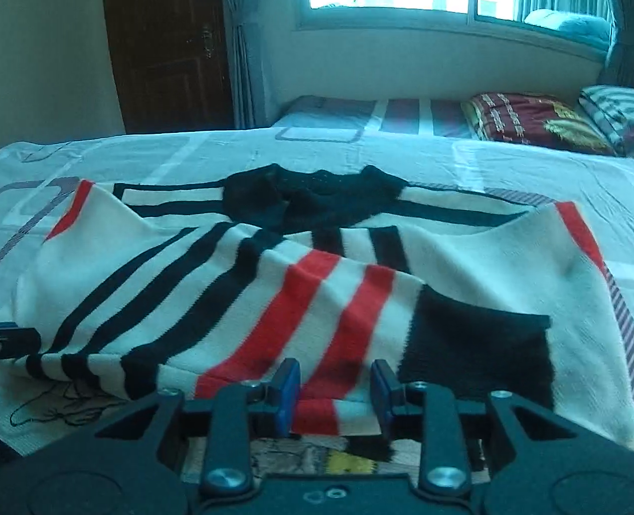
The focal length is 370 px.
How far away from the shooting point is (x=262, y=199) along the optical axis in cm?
31.1

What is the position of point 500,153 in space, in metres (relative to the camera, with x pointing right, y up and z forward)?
(0.213, 0.126, 0.389)

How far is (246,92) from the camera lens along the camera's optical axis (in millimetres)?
1764

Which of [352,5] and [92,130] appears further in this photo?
[92,130]

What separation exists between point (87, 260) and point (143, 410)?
0.23 meters

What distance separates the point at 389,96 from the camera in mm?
1738

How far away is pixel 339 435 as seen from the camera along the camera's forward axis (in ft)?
0.44

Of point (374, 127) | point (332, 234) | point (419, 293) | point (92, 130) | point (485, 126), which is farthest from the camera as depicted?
point (92, 130)

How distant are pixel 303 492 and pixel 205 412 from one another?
4.1cm

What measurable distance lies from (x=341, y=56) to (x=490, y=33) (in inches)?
29.45

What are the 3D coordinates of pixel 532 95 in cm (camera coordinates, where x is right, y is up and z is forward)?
(94.9, 75.1, 136.2)

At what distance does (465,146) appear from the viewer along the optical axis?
1.342 ft

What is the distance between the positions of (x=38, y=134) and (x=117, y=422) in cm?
227.8

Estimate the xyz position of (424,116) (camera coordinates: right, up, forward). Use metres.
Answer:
(0.455, 0.623, 1.501)

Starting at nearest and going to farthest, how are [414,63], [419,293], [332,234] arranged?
[419,293] → [332,234] → [414,63]

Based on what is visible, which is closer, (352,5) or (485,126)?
(485,126)

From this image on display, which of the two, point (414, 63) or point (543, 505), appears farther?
point (414, 63)

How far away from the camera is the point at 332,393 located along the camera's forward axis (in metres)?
0.15

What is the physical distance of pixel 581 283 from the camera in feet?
0.61

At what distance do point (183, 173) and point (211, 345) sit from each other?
283 millimetres

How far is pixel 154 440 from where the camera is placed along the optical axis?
0.213ft

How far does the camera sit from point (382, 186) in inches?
12.23

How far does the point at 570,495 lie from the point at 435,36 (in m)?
1.92
